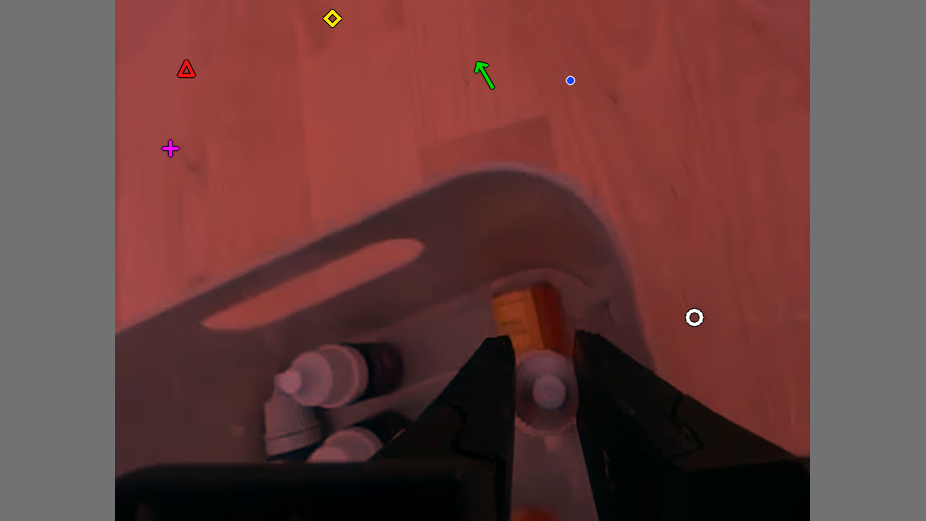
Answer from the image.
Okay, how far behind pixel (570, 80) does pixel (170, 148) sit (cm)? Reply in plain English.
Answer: 4.8 cm farther.
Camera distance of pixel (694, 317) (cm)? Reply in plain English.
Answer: About 14.4 cm.
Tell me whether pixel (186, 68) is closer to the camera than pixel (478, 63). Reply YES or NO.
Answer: NO
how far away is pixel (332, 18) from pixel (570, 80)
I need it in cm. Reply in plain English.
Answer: Roughly 9.6 cm in a straight line.
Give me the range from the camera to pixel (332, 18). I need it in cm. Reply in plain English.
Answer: Looks like 19.4 cm.
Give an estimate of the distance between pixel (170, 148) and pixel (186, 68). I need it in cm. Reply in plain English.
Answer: Just about 3.4 cm.
